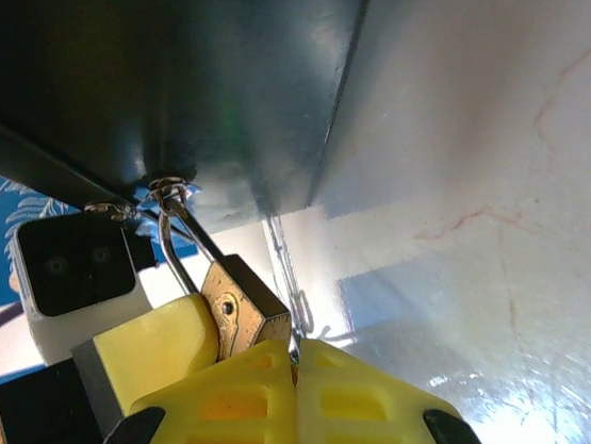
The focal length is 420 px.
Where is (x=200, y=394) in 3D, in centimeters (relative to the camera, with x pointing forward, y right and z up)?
(6.9, -1.6, -2.8)

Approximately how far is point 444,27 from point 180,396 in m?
0.076

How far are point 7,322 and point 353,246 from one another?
31.28 inches

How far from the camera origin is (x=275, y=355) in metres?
0.083

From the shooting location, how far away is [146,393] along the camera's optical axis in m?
0.106

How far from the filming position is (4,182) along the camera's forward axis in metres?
0.700

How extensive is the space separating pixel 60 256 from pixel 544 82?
0.182 metres

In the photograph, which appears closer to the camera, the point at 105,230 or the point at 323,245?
the point at 105,230

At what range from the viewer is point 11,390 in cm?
14.4

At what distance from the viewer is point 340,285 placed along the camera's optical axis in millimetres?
221

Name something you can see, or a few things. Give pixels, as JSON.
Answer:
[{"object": "key", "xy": [293, 349]}]

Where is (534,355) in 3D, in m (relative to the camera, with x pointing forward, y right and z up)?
(0.071, 0.040, -0.023)

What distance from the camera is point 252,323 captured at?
0.317 feet

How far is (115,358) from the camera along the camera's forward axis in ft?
0.368

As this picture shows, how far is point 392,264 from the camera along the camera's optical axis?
131mm

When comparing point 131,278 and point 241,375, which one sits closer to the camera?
point 241,375

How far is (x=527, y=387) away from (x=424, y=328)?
0.042 m

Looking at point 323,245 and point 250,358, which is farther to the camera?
point 323,245
